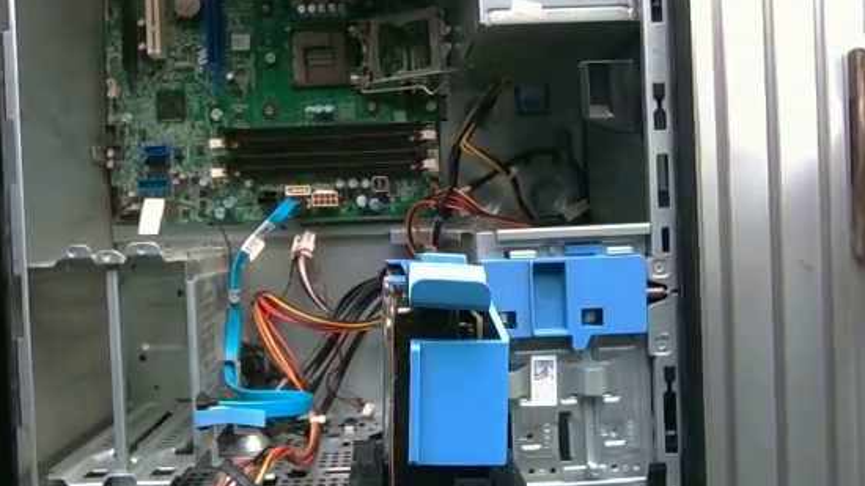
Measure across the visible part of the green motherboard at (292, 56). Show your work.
True span ≈ 24.7 cm
Edges: (107, 59), (447, 55)
Span in the image = √((447 - 107)² + (59 - 55)²) = 340 px
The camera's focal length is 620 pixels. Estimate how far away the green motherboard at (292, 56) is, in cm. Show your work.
Distance = focal length × true span / span in the image = 620 × 24.7 / 340 = 45.0 cm
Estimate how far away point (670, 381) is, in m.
0.305
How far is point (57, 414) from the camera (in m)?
0.361
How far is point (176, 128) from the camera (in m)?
0.453
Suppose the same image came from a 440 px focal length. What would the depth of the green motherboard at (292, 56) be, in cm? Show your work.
Distance = focal length × true span / span in the image = 440 × 24.7 / 340 = 32.0 cm
